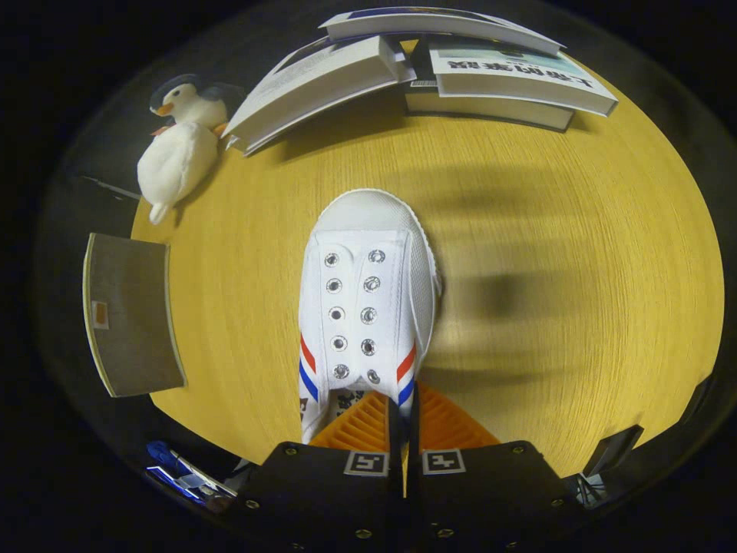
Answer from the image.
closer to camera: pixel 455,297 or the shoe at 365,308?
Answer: The shoe at 365,308 is closer.
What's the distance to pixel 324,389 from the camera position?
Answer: The depth is 4.8 in.
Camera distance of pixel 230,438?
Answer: Roughly 10.5 in.
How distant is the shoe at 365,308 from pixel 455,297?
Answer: Straight line: 3.5 in.
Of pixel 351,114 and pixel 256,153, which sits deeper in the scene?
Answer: Pixel 256,153 is the more distant one.
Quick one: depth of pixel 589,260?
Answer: About 5.7 in.
